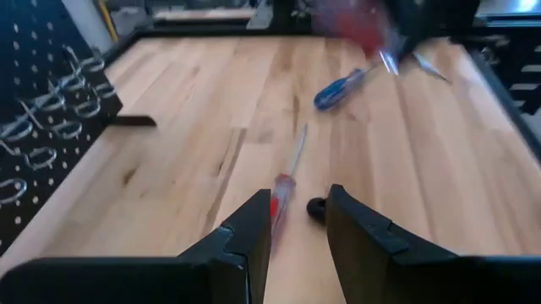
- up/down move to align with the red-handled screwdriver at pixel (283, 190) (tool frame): 3.4 inches down.
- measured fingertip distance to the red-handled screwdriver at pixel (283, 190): 7.7 inches.
